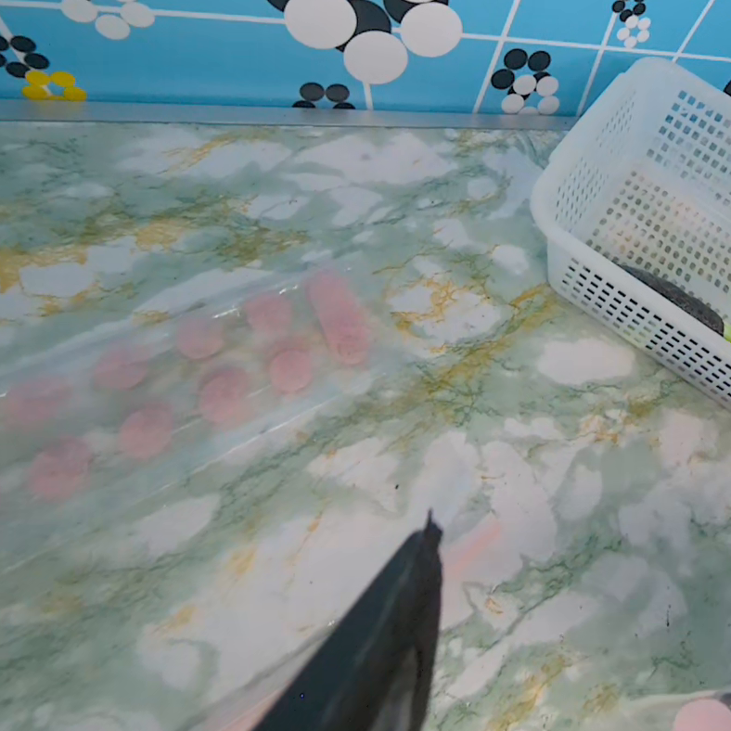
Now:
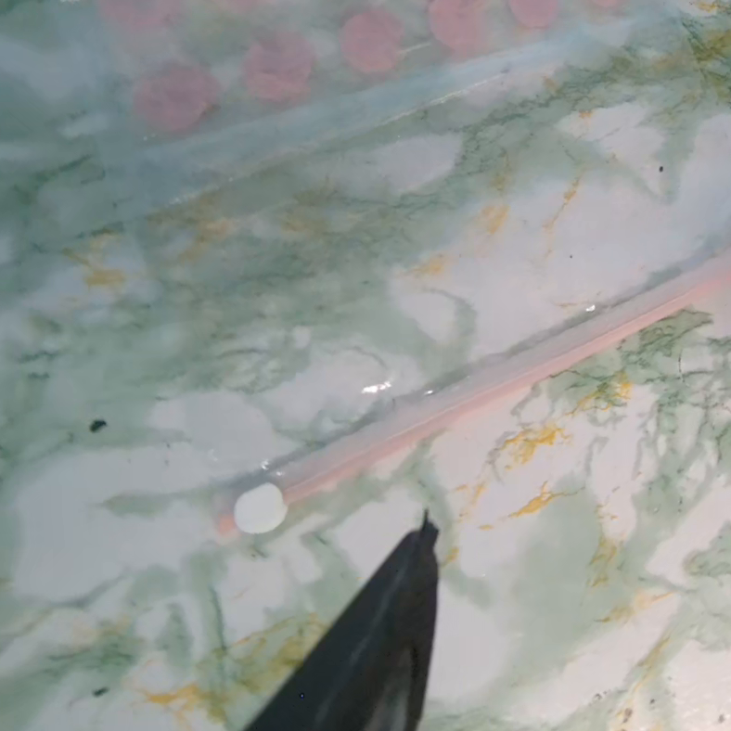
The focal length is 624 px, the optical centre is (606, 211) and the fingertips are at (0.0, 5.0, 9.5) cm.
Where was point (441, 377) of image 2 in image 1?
[180, 724]
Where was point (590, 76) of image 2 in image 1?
[337, 422]
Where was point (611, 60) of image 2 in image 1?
[355, 406]
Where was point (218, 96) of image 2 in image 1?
out of view
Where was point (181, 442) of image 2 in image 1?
out of view
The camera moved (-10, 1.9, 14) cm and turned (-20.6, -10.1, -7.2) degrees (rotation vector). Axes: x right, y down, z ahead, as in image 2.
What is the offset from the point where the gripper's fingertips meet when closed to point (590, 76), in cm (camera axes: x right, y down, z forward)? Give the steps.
Same point in image 1: (337, 422)
Lens distortion: small
Without the rotation = (337, 422) rotated by (20.6, 10.1, 7.2) degrees = (460, 160)
Shift in x = 460 − 590 = -130 px
Pixels from centre = 460 − 606 = -146 px
Depth = (focal length × move right − pixels from centre × move ahead) ÷ shift = (624 × (-10) − (-146) × 14) ÷ (-130) = (-6240 − (-2044)) ÷ (-130) = -4196 ÷ (-130) = 32.3 cm
Right of the camera ≈ -0.8 cm
Down from the camera ≈ -6.5 cm
From the fingertips = (right, down, depth) − fingertips = (-0.8, -6.5, 32.3) − (0.0, 5.0, 9.5) = (-0.8, -11.5, 22.8) cm
Is that point where the fingertips would close? no
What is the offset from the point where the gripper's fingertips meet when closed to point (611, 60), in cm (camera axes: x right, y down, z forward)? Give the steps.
Same point in image 1: (355, 406)
Lens distortion: small
Without the rotation = (355, 406) rotated by (20.6, 10.1, 7.2) degrees = (476, 148)
Shift in x = 476 − 611 = -135 px
Pixels from centre = 476 − 606 = -130 px
Depth = (focal length × move right − pixels from centre × move ahead) ÷ shift = (624 × (-10) − (-130) × 14) ÷ (-135) = (-6240 − (-1820)) ÷ (-135) = -4420 ÷ (-135) = 32.7 cm
Right of the camera ≈ 0.3 cm
Down from the camera ≈ -7.4 cm
From the fingertips = (right, down, depth) − fingertips = (0.3, -7.4, 32.7) − (0.0, 5.0, 9.5) = (0.3, -12.4, 23.2) cm
Is that point where the fingertips would close? no
